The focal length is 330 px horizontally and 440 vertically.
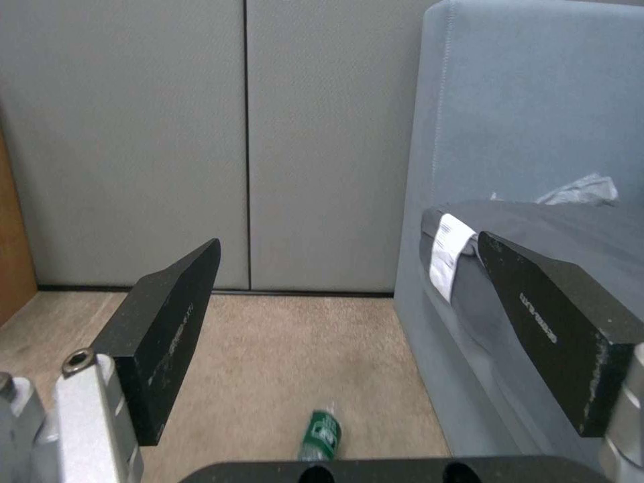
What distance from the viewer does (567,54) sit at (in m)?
0.486

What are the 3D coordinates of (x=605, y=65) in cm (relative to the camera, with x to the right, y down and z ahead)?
(42.6, -19.8, 49.1)

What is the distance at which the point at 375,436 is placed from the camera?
0.588 metres

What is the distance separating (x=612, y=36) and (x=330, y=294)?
0.664 metres

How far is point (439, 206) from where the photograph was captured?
0.552 metres

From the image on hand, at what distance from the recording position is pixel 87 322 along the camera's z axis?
29.70 inches

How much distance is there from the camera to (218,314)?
0.820 meters

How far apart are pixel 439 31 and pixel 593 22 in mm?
215

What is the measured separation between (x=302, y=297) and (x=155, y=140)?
450mm

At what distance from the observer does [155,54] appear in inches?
24.10

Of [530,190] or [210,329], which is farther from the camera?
[210,329]

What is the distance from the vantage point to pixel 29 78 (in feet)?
2.045

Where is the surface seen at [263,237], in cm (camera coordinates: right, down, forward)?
(-14.1, -0.5, 79.0)

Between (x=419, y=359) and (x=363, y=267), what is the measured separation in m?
0.219

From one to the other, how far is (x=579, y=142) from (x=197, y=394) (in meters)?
0.754

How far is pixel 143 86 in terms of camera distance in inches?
25.08

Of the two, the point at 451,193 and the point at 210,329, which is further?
the point at 210,329

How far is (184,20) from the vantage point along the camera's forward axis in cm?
59.1

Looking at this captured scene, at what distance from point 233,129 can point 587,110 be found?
625 millimetres

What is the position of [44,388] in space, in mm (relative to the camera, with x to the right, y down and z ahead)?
(-524, 209, 613)
